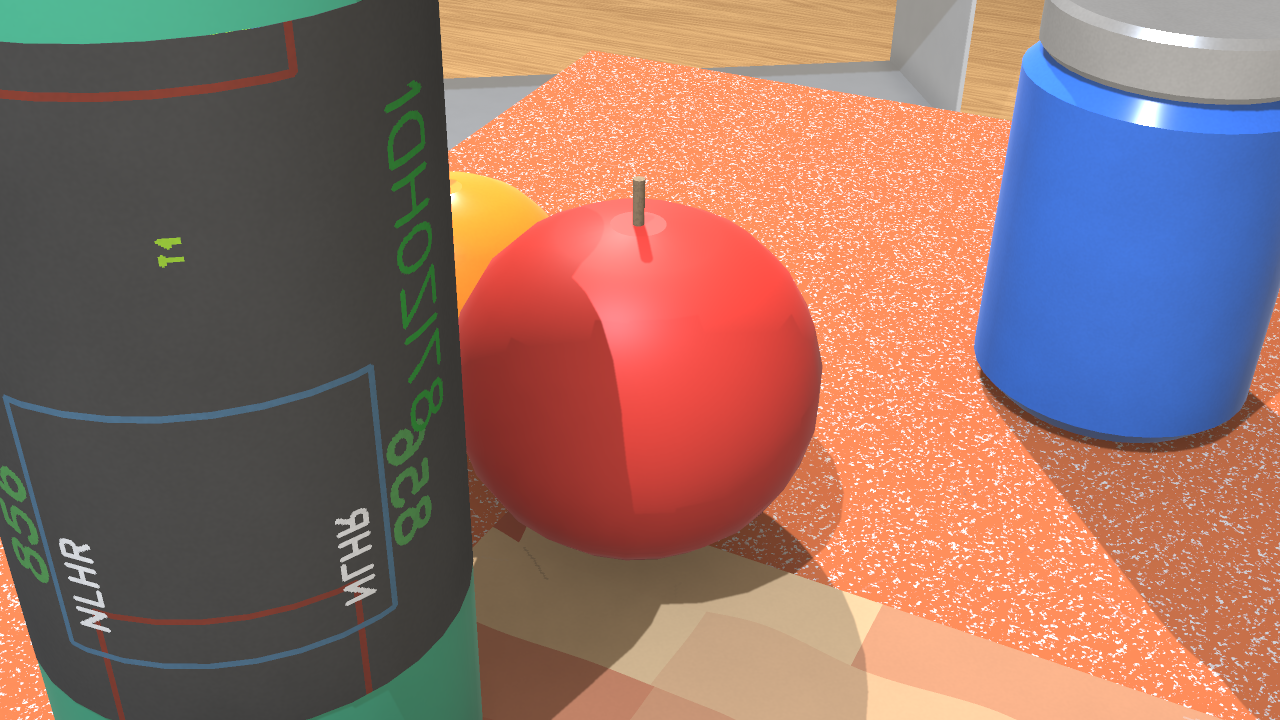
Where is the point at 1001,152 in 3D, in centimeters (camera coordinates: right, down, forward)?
(13.5, -7.8, 51.4)

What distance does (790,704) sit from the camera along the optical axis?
0.897 ft

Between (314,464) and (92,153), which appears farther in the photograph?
(314,464)

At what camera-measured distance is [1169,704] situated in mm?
275

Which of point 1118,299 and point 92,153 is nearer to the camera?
point 92,153

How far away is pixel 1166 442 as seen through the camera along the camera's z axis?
35.6 centimetres

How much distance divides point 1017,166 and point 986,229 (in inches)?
4.71

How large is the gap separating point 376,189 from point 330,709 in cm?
8.6

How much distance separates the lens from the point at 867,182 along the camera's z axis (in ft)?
1.605

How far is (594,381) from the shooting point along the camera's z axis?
26.5 centimetres

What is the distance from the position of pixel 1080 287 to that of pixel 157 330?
0.760ft

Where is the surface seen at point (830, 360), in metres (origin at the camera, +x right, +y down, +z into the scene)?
(0.054, 0.000, 0.387)

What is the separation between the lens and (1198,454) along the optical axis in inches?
13.84

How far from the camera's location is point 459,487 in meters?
0.228

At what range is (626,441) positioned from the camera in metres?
0.266

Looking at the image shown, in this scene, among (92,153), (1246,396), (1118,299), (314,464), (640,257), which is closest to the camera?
(92,153)

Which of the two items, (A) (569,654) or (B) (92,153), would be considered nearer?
(B) (92,153)

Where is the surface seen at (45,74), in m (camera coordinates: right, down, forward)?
(-0.067, -0.032, 0.156)

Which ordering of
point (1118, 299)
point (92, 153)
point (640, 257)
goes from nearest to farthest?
point (92, 153) < point (640, 257) < point (1118, 299)

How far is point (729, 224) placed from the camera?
0.974 feet

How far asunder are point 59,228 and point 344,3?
44 mm

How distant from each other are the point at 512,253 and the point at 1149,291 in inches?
6.00

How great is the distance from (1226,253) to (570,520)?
166 mm
